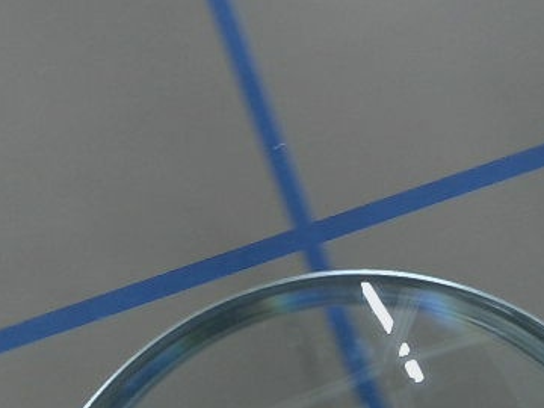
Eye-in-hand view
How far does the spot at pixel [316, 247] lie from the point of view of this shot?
roughly 30 cm
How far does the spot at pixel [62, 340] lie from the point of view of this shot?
roughly 30 cm
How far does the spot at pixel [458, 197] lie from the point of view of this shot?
roughly 30 cm
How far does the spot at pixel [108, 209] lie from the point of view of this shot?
roughly 31 cm
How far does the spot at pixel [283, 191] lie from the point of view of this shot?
roughly 31 cm
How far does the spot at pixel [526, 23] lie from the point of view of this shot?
roughly 31 cm
